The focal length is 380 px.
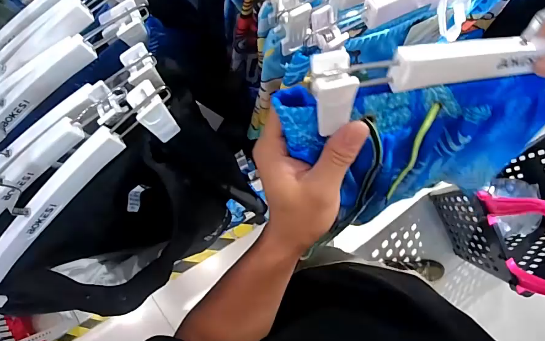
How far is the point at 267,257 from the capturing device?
1.023 ft

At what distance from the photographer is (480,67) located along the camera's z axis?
22.0 centimetres

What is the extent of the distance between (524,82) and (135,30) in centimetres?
34.0

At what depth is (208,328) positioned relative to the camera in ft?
1.193

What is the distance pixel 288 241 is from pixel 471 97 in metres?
0.187

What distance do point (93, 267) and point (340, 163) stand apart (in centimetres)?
34.7

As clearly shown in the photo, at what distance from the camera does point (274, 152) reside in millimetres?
271

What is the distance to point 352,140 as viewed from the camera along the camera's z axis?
0.810ft

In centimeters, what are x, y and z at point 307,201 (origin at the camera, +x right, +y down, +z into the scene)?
(2.5, 2.2, 27.1)

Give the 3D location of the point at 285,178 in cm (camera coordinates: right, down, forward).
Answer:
(1.0, 0.6, 27.3)

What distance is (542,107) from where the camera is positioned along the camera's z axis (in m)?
0.312

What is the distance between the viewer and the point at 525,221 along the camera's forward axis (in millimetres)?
1323

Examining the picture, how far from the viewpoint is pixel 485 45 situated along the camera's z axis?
20.6cm

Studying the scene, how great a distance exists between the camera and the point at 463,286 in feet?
5.062

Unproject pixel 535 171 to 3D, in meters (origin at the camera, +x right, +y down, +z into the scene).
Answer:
(1.050, 0.007, 1.254)
